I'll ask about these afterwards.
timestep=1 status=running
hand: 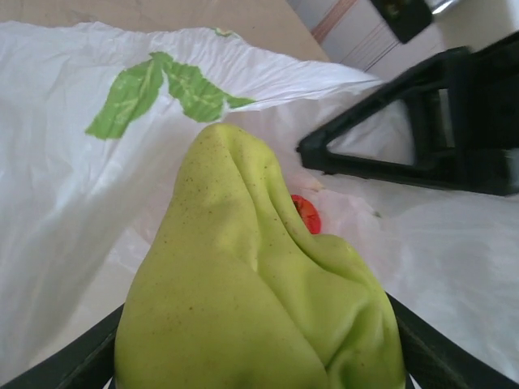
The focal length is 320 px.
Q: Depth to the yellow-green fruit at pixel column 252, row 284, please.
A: ~2.6 inches
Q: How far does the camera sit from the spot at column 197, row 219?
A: ~3.0 inches
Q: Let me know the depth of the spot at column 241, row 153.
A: ~3.4 inches
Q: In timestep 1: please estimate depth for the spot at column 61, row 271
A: ~9.5 inches
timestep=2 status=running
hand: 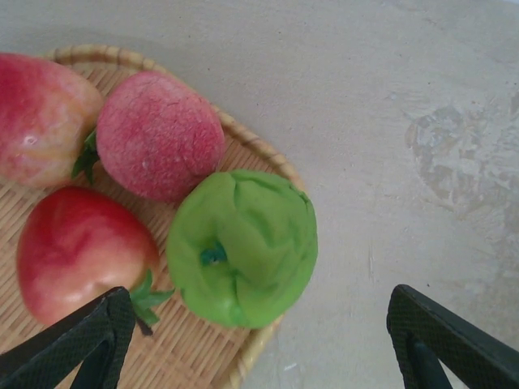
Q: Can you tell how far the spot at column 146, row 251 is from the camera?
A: ~6.0 inches
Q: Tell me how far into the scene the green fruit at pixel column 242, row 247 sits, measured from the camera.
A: ~4.8 inches
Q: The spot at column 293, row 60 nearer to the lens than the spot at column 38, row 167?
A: No
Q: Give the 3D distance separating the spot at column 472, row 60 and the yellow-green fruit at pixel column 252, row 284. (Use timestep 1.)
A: ~6.1 inches
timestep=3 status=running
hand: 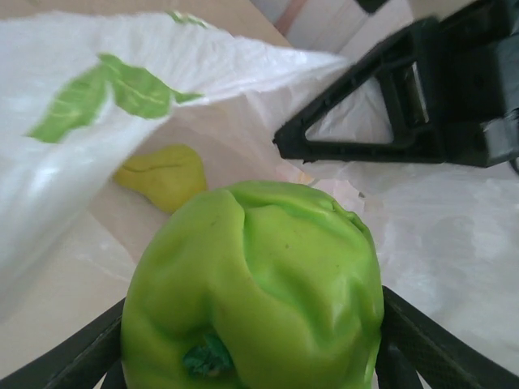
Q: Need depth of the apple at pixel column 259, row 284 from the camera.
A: ~2.6 inches
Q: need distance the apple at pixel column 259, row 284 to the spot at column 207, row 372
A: ~0.9 inches
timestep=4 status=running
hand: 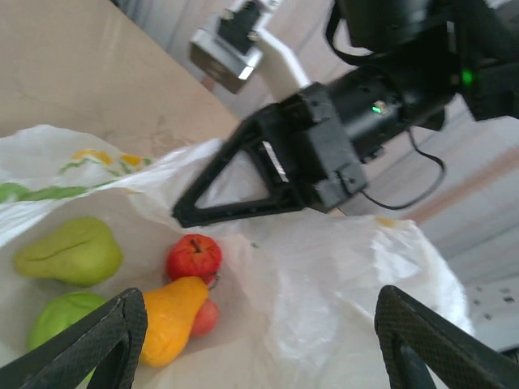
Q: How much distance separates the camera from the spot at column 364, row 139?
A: ~7.7 inches
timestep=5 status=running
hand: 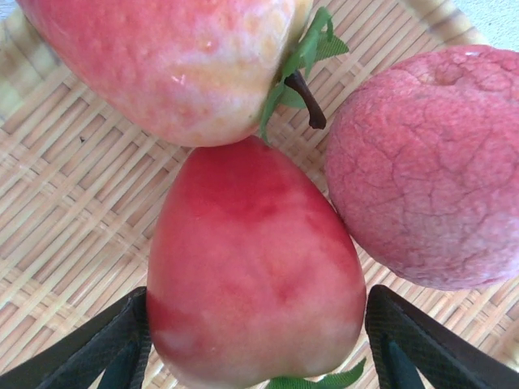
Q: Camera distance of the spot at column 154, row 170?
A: ~4.3 inches
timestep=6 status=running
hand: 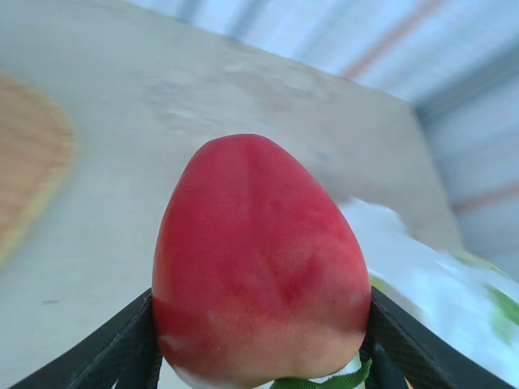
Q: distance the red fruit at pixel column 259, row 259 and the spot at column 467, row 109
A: ~33.7 inches
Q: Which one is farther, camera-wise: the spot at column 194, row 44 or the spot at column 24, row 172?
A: The spot at column 194, row 44
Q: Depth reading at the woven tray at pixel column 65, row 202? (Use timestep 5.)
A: ~4.1 inches
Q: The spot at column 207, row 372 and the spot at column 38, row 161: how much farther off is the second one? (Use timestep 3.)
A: ~1.6 inches
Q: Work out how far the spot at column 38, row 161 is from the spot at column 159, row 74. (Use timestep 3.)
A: ~2.2 inches
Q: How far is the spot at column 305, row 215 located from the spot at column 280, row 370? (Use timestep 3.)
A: ~1.4 inches
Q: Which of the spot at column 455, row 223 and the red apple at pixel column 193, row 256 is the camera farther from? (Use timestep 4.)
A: The spot at column 455, row 223
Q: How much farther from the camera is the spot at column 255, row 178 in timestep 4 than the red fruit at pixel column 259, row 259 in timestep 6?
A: 5.0 inches
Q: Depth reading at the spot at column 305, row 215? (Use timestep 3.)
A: ~3.2 inches
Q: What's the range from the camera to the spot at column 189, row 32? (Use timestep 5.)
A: ~2.4 inches
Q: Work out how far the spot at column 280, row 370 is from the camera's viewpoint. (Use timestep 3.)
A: ~2.4 inches
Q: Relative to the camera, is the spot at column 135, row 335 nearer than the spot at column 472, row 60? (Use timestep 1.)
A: Yes
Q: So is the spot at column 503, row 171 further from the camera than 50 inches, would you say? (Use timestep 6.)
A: No
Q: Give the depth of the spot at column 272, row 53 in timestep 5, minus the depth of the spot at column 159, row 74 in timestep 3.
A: -2.4 inches
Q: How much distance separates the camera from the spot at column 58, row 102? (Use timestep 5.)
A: ~3.9 inches
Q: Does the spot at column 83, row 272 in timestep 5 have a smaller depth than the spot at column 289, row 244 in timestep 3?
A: No
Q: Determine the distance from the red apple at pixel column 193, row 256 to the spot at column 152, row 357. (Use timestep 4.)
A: ~4.0 inches
